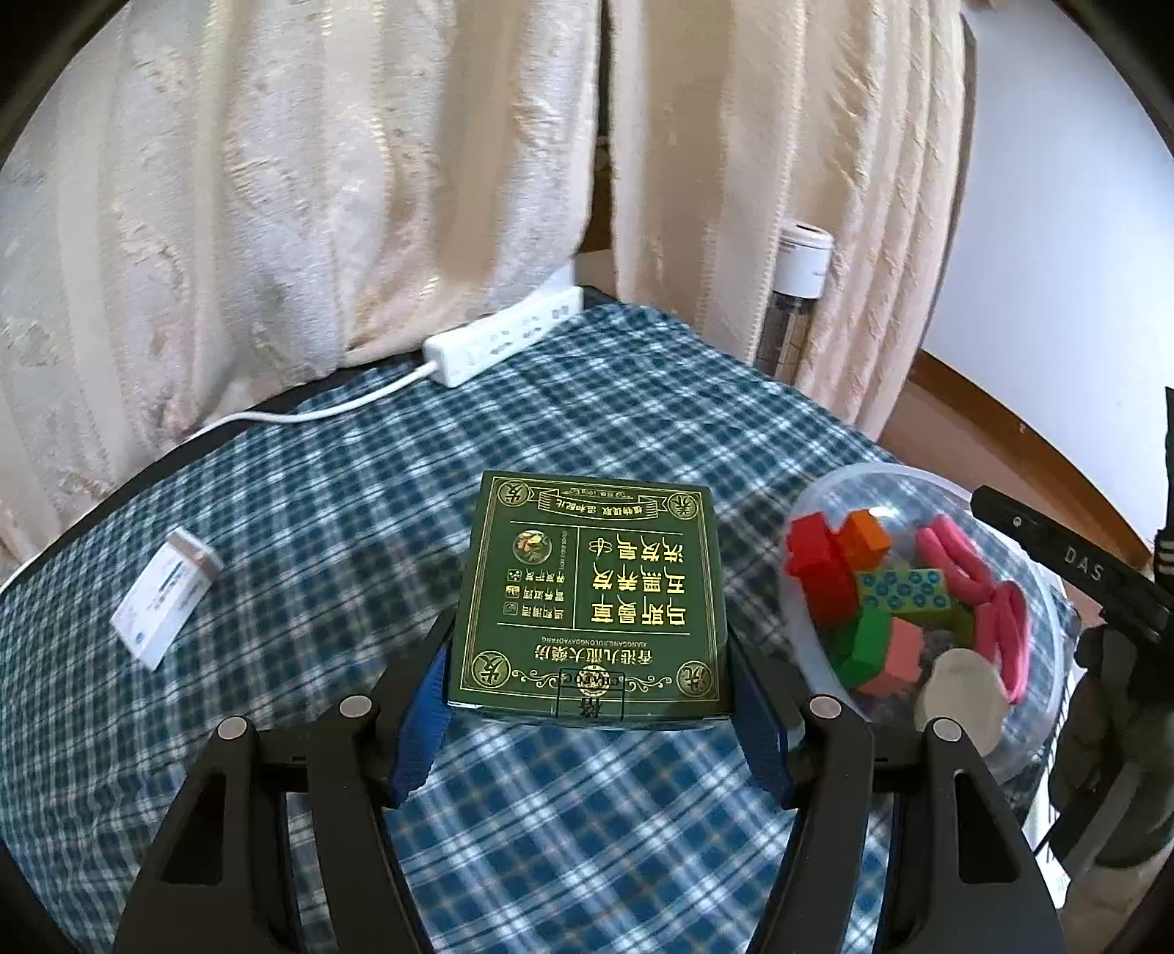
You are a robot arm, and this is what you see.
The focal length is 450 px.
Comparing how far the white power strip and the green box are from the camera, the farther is the white power strip.
